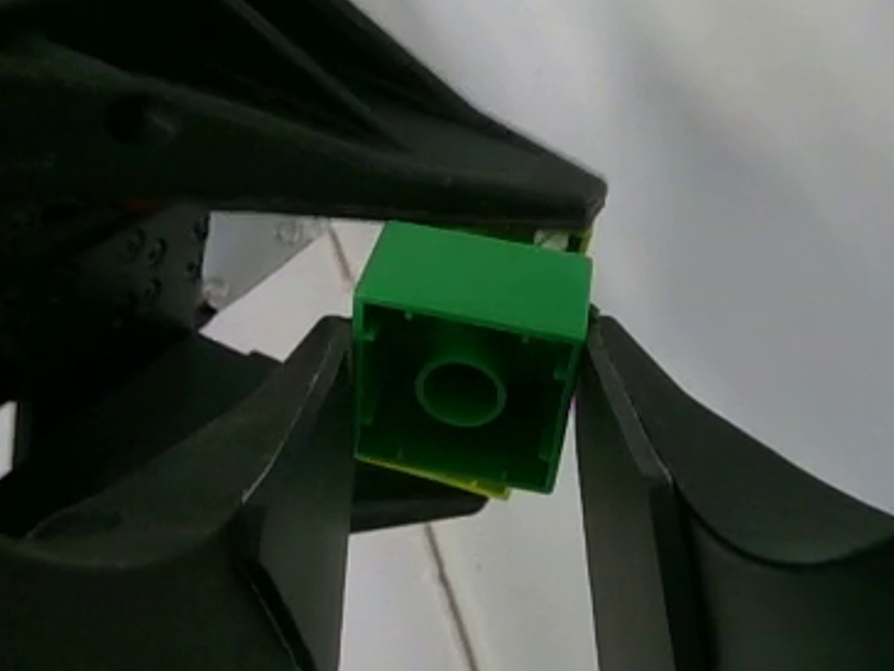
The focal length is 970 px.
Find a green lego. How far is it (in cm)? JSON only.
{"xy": [471, 324], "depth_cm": 13.9}
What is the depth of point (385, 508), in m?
0.188
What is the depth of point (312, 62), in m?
0.164
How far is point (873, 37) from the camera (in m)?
0.307
